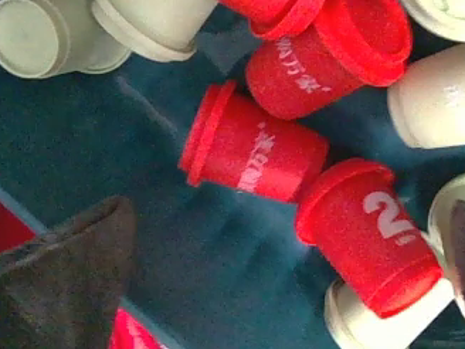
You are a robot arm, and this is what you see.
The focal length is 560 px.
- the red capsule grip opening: 3 cm
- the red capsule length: 5 cm
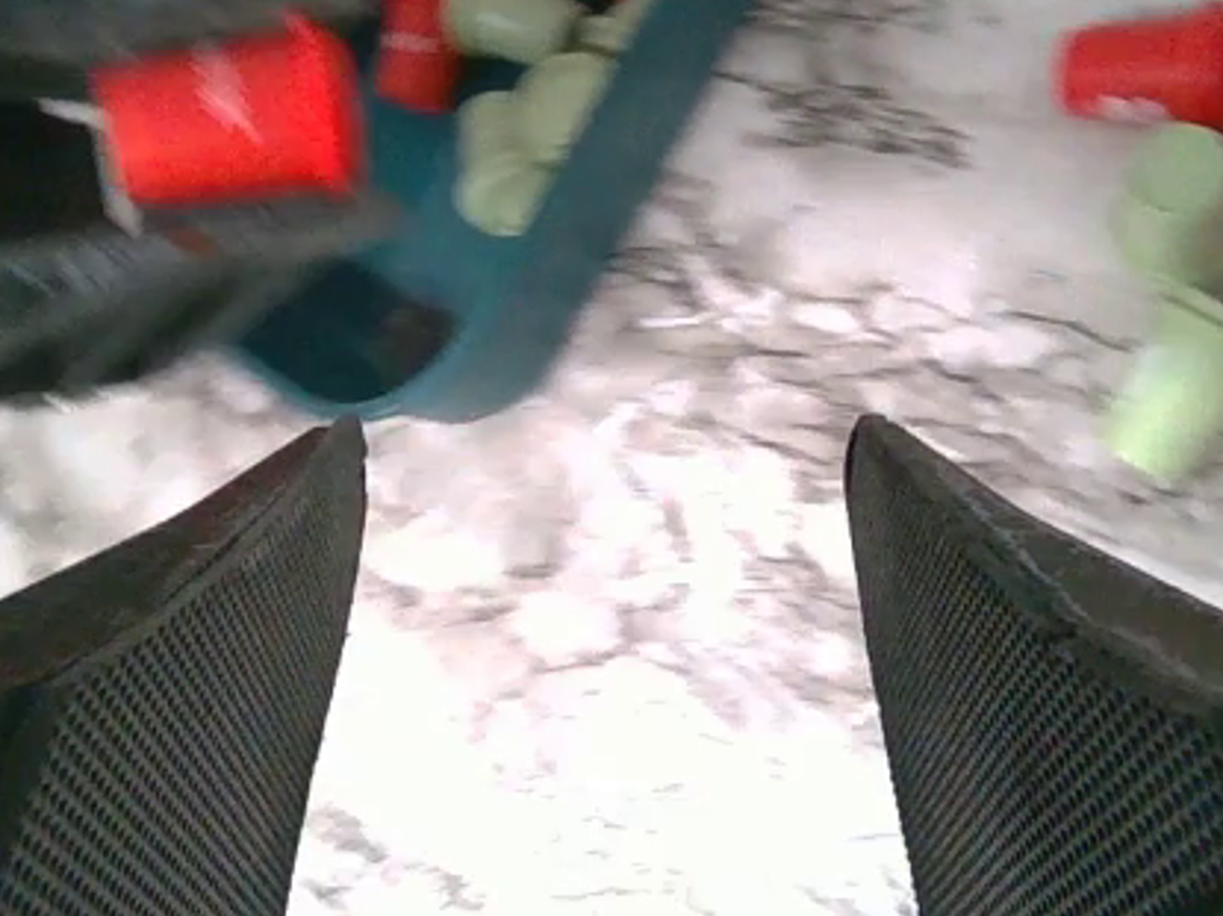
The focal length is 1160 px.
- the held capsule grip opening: 3 cm
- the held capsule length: 4 cm
